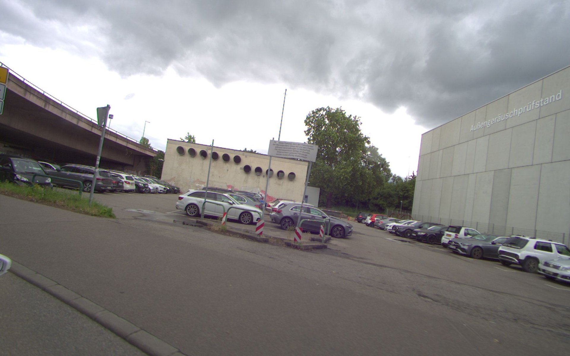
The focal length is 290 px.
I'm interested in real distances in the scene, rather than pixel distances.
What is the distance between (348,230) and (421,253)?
365 centimetres

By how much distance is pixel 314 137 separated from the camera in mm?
51046

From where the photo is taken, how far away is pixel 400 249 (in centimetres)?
1454

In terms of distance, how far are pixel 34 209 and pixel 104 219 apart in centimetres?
162

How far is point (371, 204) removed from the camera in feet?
236

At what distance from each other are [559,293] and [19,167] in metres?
22.7

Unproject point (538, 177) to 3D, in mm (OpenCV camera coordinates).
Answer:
(23572, -744, 27317)

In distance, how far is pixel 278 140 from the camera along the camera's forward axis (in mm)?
10654

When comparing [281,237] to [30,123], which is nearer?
[281,237]

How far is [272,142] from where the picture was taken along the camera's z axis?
35.0 feet

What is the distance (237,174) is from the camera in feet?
129

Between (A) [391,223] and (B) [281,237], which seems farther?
(A) [391,223]

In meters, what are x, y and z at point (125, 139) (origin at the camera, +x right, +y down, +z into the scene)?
(-25.77, -7.21, 46.98)

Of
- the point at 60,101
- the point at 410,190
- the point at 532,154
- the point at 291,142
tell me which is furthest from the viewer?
the point at 410,190

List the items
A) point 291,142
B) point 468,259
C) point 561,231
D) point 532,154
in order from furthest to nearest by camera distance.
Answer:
1. point 532,154
2. point 561,231
3. point 468,259
4. point 291,142

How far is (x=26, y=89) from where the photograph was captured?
2698cm

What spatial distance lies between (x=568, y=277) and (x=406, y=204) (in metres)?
60.1

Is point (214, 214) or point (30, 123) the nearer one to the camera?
point (214, 214)

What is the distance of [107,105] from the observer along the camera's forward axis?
8.86 m

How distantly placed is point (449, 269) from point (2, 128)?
152 ft

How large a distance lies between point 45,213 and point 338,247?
949 cm

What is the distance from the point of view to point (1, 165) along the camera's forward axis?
525 inches

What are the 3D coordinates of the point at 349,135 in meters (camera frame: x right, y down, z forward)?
(10.51, -8.09, 48.35)
